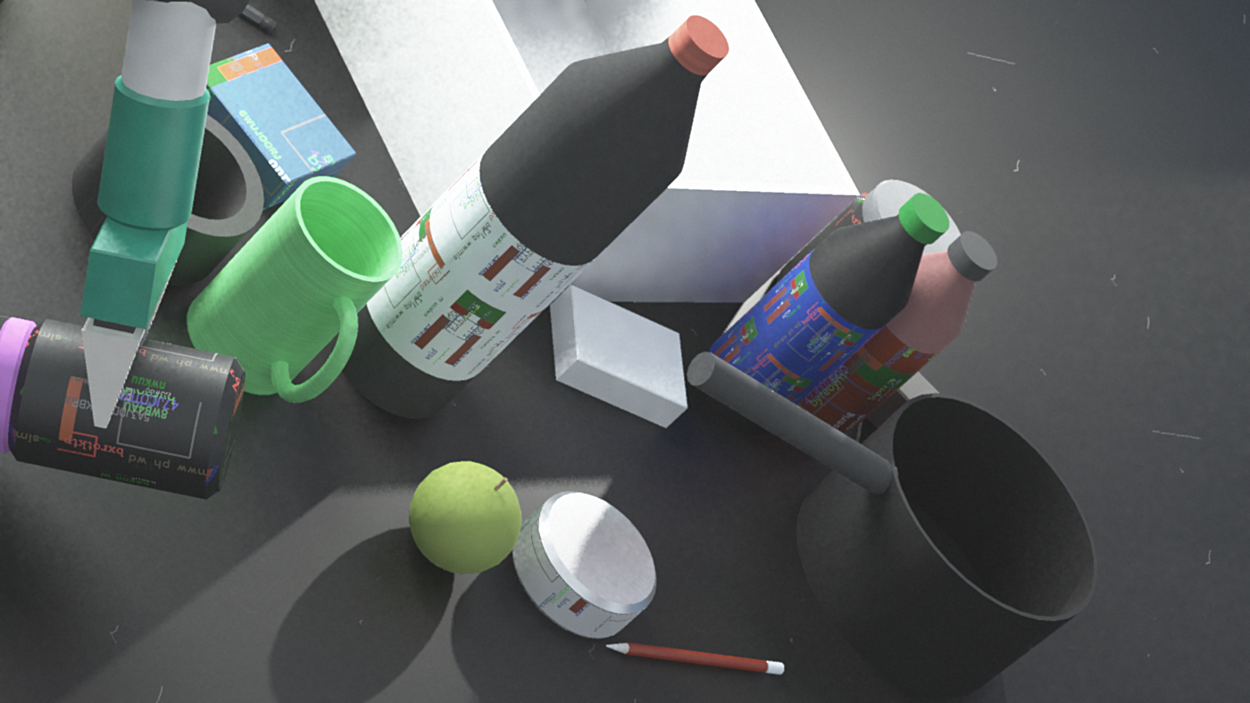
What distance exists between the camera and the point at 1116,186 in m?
3.11

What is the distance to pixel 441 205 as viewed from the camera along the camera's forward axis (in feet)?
7.72

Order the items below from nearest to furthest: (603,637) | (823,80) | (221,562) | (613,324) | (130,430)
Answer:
(130,430) < (221,562) < (603,637) < (613,324) < (823,80)

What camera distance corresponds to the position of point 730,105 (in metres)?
2.70

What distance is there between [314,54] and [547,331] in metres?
0.23

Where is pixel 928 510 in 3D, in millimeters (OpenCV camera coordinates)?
(198, 104, 2682)

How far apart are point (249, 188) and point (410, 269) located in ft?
0.34

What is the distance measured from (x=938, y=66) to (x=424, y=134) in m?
0.63

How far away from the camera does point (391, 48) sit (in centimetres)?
255.8

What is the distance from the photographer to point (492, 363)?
2497mm

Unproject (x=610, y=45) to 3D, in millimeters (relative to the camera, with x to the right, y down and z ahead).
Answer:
(-10, -207, 2778)

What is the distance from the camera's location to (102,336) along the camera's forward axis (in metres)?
2.06

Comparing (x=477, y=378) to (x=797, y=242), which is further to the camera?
(x=797, y=242)

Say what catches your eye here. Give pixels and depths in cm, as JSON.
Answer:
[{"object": "bottle", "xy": [530, 218], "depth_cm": 230.5}, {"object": "box", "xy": [275, 122], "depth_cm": 245.7}]

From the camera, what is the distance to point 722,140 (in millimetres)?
2708

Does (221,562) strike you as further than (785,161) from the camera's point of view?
No

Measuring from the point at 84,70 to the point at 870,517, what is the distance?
55.1 cm

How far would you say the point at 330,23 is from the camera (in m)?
2.60
